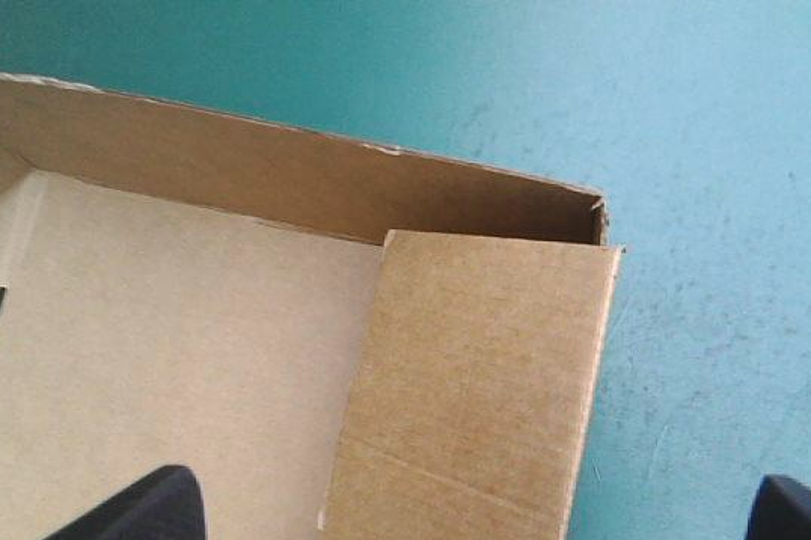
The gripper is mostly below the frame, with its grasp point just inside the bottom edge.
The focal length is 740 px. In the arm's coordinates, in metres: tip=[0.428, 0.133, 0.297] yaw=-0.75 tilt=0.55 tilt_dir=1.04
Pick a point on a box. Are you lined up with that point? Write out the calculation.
Box: pixel (207, 308)
Where the gripper would land: (516, 493)
Error right in the image ≈ -0.154 m
Error up in the image ≈ 0.078 m
Image right, in the arm's axes = (cos(yaw), sin(yaw)) = (cos(-0.75), sin(-0.75)) = (0.732, -0.682)
Image up, in the arm's axes = (-sin(yaw), cos(yaw)) = (0.682, 0.732)
Move = error right * image right + error up * image up = -0.154 * (0.732, -0.682) + 0.078 * (0.682, 0.732) = (-0.060, 0.162) m
New position = tip + move = (0.428, 0.133) + (-0.060, 0.162) = (0.368, 0.295) m
Distance to move = sqrt((-0.060)^2 + 0.162^2) = 0.173 m
Lined up (within 0.02 m)? 0.173 >= 0.02, so no
